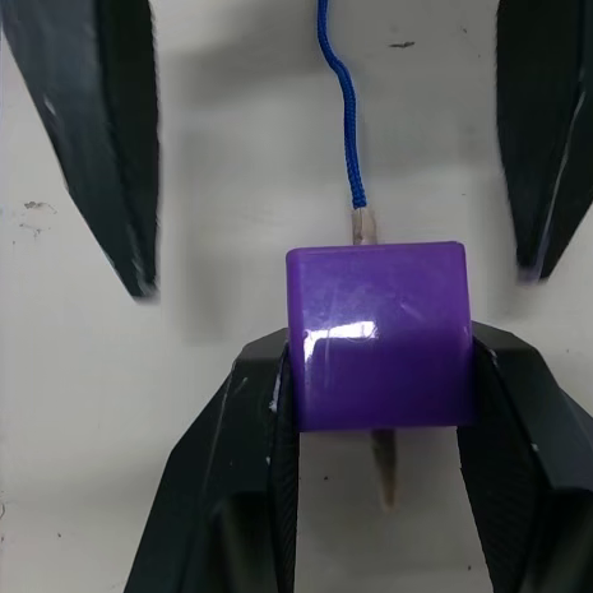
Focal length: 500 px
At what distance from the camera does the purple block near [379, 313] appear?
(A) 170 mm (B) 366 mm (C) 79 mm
C
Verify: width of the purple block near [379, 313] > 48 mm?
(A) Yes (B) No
B
